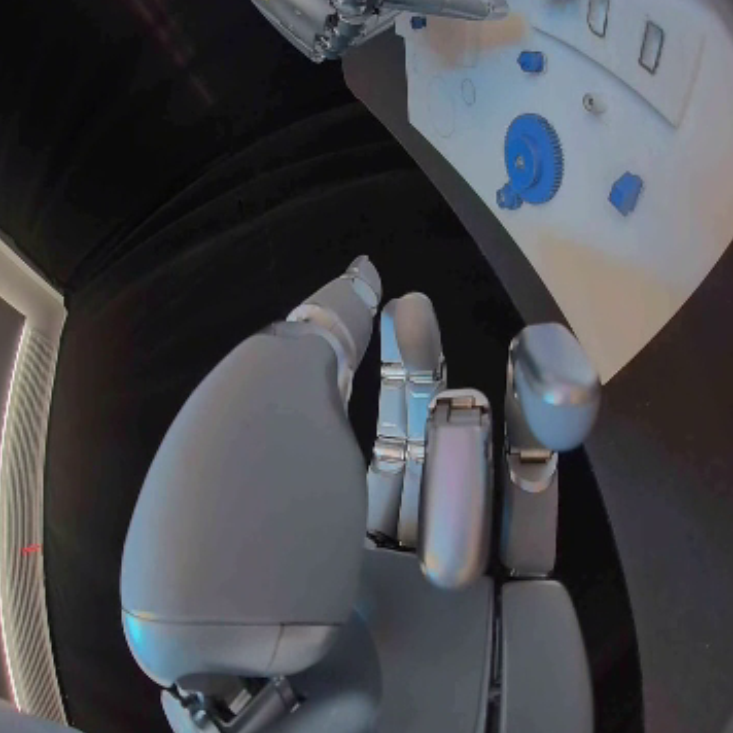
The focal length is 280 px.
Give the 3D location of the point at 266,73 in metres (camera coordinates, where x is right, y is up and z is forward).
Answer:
(-0.356, 0.904, 0.807)

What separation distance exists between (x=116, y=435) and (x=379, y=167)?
1.03 m

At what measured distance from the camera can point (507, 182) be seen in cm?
24.0

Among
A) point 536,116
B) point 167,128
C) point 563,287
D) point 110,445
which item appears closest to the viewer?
point 536,116

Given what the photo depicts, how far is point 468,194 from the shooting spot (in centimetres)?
32.1

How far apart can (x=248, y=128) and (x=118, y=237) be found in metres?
0.77

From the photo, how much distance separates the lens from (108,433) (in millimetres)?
636

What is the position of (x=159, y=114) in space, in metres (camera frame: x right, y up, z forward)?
(-0.780, 0.808, 0.736)

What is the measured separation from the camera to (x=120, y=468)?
1.926ft

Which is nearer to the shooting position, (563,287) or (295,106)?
(563,287)

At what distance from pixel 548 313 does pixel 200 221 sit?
104.1 cm

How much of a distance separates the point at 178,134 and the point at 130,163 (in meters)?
0.24

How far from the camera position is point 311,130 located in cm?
89.7

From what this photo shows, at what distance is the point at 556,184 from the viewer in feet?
0.57

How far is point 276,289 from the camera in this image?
0.66 metres

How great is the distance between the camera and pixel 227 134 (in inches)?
36.02

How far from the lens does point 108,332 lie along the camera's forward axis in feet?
2.57

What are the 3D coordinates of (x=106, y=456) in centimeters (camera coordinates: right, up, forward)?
(-79.9, -21.5, 60.8)

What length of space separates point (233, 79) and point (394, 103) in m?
0.84

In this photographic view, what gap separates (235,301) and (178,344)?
206mm

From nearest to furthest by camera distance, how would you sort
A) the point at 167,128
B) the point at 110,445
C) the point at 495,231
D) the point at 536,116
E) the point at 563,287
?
the point at 536,116
the point at 563,287
the point at 495,231
the point at 110,445
the point at 167,128

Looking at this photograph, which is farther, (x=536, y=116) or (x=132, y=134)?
(x=132, y=134)

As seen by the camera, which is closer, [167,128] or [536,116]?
[536,116]
